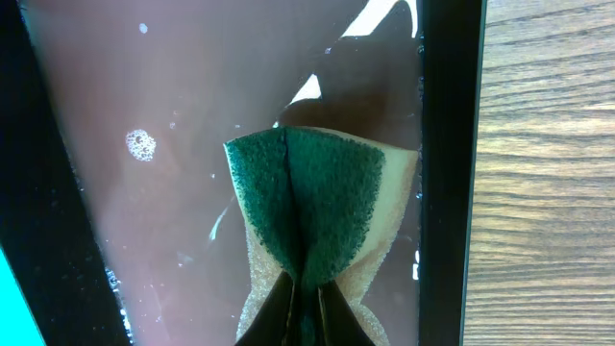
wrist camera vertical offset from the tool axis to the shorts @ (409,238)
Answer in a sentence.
I'd need a view that shows the shorts, and this one doesn't.
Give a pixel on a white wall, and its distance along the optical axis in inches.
I don't see a white wall.
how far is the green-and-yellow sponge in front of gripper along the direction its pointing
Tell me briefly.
Approx. 0.4 inches.
